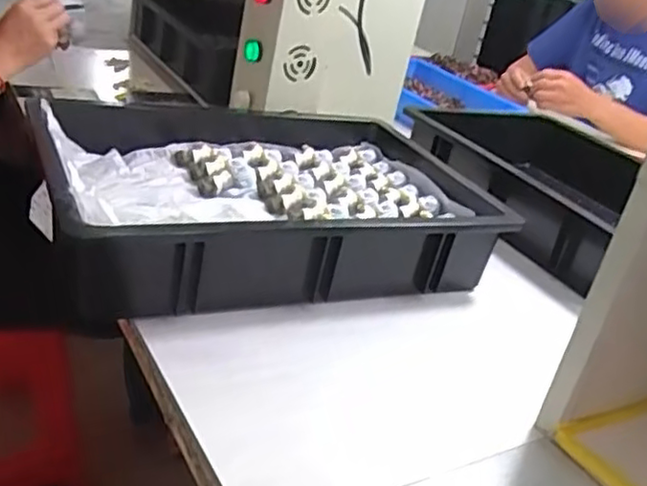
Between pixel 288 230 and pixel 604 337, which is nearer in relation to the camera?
pixel 604 337

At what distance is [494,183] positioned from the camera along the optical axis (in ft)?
2.811

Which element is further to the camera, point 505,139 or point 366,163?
point 505,139

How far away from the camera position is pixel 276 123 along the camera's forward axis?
84.4cm

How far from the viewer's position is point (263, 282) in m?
0.601

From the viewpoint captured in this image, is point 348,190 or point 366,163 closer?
point 348,190

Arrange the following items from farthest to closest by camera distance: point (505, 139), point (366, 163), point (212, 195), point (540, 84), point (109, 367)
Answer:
point (109, 367), point (540, 84), point (505, 139), point (366, 163), point (212, 195)

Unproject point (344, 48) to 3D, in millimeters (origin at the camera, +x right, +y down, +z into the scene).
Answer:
(28, -265, 919)

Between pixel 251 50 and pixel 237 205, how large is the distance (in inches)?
11.07

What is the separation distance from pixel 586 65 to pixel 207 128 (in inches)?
45.57

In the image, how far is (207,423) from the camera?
0.484 meters

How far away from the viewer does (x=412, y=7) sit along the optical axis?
100.5 cm

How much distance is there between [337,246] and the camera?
60.1 cm

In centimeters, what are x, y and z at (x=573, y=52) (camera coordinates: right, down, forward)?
(60.9, -46.5, 164.0)

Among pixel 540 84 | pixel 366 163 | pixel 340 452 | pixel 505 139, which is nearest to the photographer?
pixel 340 452

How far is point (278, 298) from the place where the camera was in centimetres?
61.9

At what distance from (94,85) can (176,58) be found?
0.147 m

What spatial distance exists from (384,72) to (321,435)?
68.8cm

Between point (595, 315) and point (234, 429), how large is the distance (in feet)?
0.896

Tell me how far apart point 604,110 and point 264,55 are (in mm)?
752

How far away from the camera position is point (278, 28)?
0.879m

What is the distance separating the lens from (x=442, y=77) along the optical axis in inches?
57.44

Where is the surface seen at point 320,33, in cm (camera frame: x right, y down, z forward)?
(-0.4, -27.5, 88.9)
